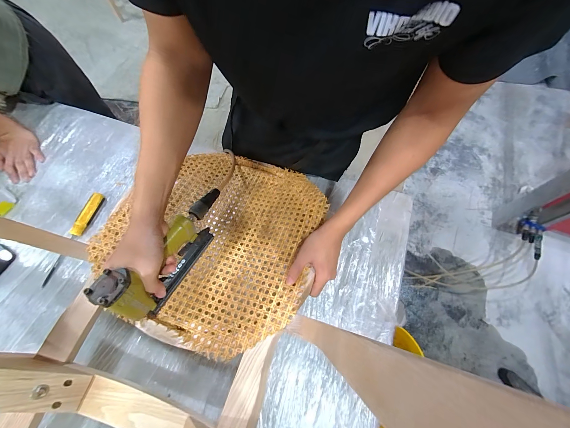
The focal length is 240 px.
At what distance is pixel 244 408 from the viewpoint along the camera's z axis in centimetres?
35.9

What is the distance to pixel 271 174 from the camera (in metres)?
0.63

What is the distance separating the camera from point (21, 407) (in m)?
0.35

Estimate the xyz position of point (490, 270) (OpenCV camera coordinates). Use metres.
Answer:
(1.087, 0.296, 1.280)

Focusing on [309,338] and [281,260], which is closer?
[309,338]

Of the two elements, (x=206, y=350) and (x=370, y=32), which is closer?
(x=370, y=32)

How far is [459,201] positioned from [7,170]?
6.459ft

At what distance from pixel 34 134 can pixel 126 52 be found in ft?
6.10

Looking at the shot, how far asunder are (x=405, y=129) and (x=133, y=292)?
46.3 cm

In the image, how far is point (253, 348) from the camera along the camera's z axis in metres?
0.40

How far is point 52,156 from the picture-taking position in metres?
0.70

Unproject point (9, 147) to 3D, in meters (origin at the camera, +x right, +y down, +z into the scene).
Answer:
(-0.777, -0.188, 0.685)

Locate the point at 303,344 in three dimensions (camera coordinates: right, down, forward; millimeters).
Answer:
(36, 262, 488)

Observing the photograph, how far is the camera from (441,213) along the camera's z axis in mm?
1406

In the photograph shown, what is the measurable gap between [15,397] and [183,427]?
24.1 centimetres

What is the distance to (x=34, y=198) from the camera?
0.65 m

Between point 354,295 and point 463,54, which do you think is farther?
point 354,295

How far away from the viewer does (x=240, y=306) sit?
440 millimetres

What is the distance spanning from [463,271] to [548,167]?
864 mm

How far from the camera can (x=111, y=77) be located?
1.89 metres

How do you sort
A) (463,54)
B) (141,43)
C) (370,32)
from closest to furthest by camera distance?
(370,32) < (463,54) < (141,43)

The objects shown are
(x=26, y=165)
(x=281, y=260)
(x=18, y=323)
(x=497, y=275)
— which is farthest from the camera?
(x=497, y=275)

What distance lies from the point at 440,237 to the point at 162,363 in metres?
1.41
